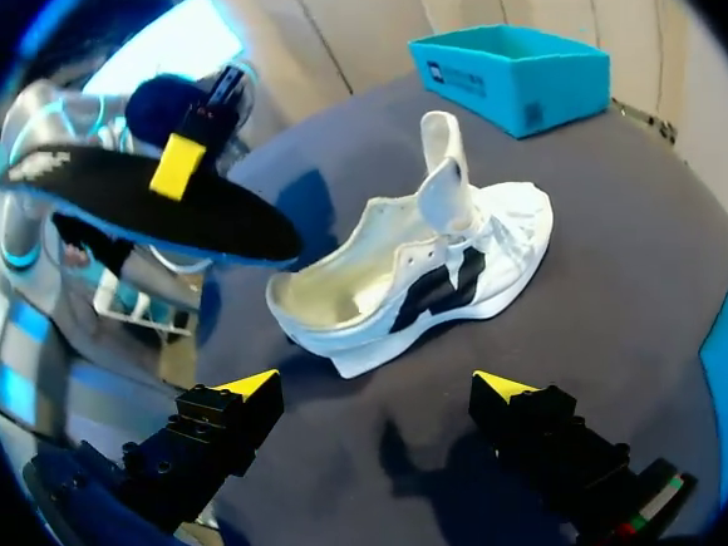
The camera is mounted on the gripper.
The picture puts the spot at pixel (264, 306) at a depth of 36.1 cm.
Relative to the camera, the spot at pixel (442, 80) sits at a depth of 44.6 cm.
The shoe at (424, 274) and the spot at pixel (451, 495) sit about 19.5 cm from each other.
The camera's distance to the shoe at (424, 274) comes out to 18.5 cm.
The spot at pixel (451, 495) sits 15.9 cm from the camera.
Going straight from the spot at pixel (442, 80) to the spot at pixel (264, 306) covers 56.7 cm.
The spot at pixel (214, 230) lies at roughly 11.8 cm from the camera.
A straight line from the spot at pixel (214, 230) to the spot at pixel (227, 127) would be 13.3 cm long.
